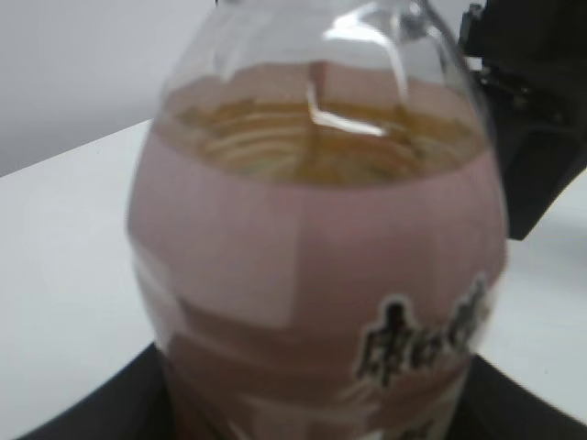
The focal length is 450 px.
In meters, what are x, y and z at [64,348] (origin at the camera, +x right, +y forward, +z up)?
(-0.117, 0.233, -0.074)

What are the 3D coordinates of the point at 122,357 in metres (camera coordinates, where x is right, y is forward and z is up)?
(-0.086, 0.229, -0.077)

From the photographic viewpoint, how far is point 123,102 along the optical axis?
1.953ft

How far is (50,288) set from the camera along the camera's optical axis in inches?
10.71

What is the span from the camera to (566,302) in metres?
0.275

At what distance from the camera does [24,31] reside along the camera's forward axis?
0.482 m

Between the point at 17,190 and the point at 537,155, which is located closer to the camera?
the point at 537,155

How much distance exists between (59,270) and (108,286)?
38 mm

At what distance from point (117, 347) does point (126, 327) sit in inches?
0.55

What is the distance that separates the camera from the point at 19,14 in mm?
474

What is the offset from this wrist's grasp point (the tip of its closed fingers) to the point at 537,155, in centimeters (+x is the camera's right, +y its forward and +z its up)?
(9.8, 6.7, 5.6)

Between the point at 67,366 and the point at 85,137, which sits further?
the point at 85,137

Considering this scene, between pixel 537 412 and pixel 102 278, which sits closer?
pixel 537 412

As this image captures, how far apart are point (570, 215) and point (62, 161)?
0.444m

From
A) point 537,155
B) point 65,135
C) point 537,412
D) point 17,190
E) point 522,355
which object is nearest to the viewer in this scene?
point 537,412

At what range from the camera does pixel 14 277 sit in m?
0.279

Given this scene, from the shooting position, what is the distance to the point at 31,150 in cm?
51.8

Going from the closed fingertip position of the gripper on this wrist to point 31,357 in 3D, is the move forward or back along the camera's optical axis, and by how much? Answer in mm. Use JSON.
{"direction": "forward", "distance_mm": 108}

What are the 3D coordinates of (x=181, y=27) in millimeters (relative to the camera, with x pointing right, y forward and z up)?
(-154, 623, 244)

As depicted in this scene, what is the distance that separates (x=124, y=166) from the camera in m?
0.422

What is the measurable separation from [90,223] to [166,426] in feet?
0.924

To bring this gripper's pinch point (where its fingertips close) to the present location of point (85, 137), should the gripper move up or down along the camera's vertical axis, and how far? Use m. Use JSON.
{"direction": "up", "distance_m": 0.119}

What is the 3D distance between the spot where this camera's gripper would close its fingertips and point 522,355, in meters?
0.172

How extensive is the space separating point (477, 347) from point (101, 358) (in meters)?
0.195

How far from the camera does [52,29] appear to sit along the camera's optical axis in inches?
19.93

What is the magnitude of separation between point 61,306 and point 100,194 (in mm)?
133

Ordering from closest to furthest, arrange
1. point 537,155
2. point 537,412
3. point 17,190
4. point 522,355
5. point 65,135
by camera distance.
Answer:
point 537,412 → point 537,155 → point 522,355 → point 17,190 → point 65,135
